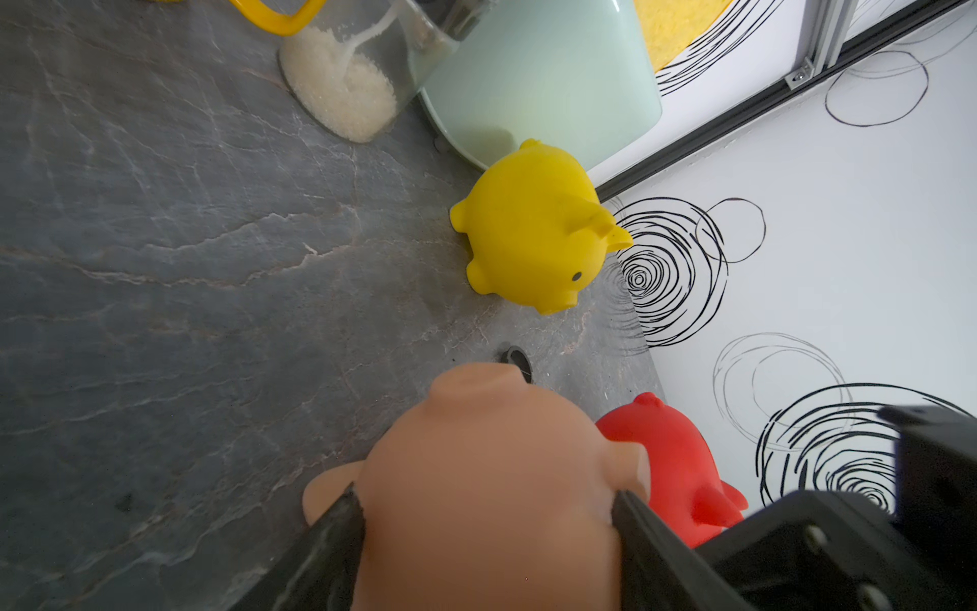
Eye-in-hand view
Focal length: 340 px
**Question:** quick one: in the image, would the red piggy bank @ <670, 460> go down or up to get to the yellow piggy bank @ <528, 231>?
**Answer:** up

**Question:** Please indicate whether the robot's gripper is to the left or right of the yellow piggy bank @ <528, 231> in the image.
**Answer:** left

**Question:** Should the red piggy bank @ <670, 460> be moved right or left so that it lands in the horizontal middle of the photo?
**Answer:** left

